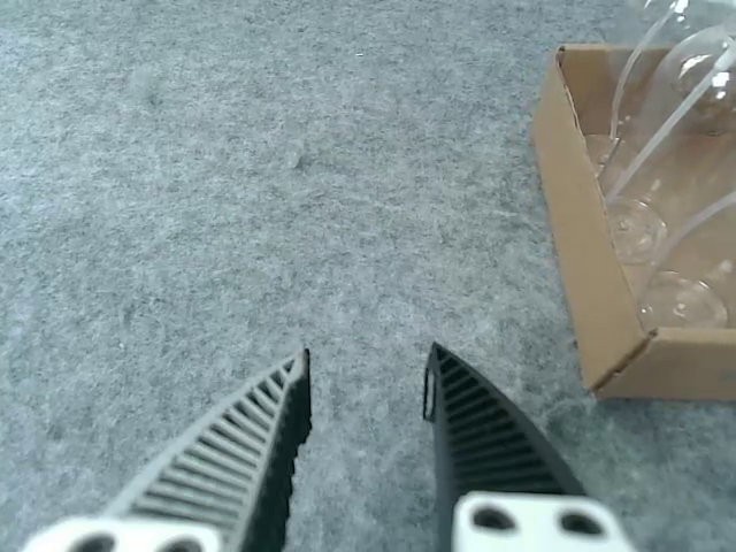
Operator: Now find how far the spot at pixel (436,67) is from the spot at pixel (500,183). Give it in millimeters.
Robot: They're about 99 mm apart.
Operator: Estimate the distance between the camera and the box at (580,253). Give it in millimeters.
Robot: Roughly 212 mm.
Operator: How far apart are the spot at pixel (162,263) and the box at (580,253) in real space, point to point (millimeters)?
Robot: roughly 186 mm
Operator: depth check: the spot at pixel (5,393) beyond the spot at pixel (436,67)? Answer yes or no.
Robot: No
Operator: Measure the straight-line distance from the spot at pixel (452,77) to the spot at pixel (478,140). Give it in millimeters.
Robot: 55 mm
Operator: what is distance of the spot at pixel (170,170) to the camera
Give it in millimeters.
Robot: It's roughly 277 mm from the lens.
Operator: So how much further back is the spot at pixel (452,77) than the spot at pixel (500,183), then (millimeters)?
Robot: 46 mm.
